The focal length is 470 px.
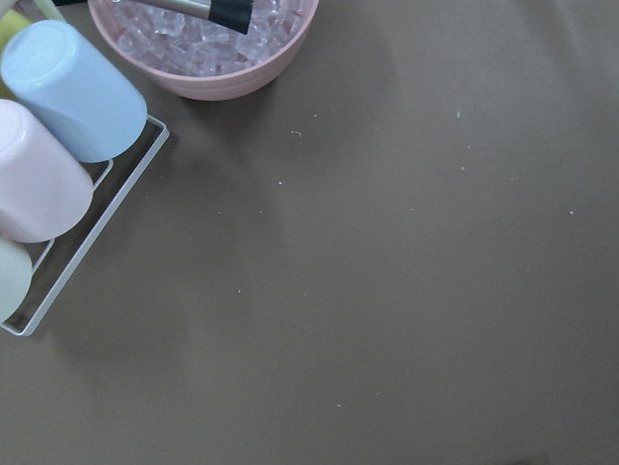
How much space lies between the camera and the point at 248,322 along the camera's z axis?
42.2cm

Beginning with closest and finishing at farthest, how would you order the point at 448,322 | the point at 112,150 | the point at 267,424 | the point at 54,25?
the point at 54,25, the point at 112,150, the point at 267,424, the point at 448,322

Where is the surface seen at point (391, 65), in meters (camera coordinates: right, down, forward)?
(0.086, -0.175, 0.494)

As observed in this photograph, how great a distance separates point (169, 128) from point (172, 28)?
0.302ft

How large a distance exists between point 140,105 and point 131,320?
189 millimetres

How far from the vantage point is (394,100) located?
484 millimetres

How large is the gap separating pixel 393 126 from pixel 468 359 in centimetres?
23.6

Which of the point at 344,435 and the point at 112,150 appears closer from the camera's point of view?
the point at 112,150

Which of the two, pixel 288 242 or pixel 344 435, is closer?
pixel 344 435

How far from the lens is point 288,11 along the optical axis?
0.440 m

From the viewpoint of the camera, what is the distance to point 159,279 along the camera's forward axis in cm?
42.9

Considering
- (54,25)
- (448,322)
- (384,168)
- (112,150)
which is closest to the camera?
(54,25)

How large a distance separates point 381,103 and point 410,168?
7.6 centimetres

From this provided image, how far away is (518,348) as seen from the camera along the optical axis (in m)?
0.426

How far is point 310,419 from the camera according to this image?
0.404 meters

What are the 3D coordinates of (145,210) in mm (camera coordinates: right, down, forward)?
(-156, -21, 444)

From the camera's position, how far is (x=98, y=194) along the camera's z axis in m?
0.443

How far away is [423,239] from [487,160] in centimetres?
10.8

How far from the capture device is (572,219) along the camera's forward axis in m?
0.459

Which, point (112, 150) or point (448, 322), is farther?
point (448, 322)

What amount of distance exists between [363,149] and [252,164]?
11.2 centimetres

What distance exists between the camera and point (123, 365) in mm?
408

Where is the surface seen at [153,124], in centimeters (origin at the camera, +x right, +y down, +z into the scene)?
(-15.5, -10.7, 46.3)
